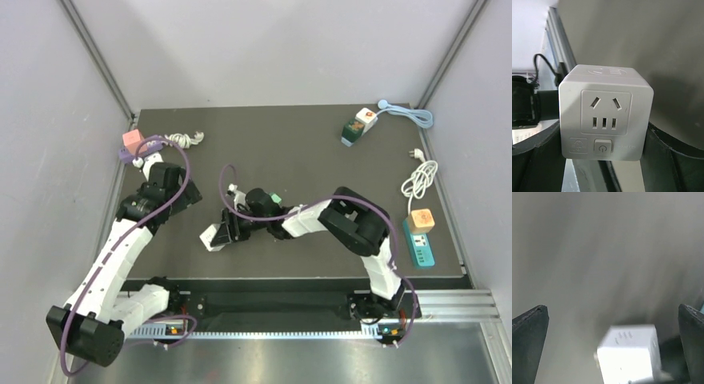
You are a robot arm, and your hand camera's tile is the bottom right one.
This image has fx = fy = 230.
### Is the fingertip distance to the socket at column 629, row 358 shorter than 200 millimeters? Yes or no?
Yes

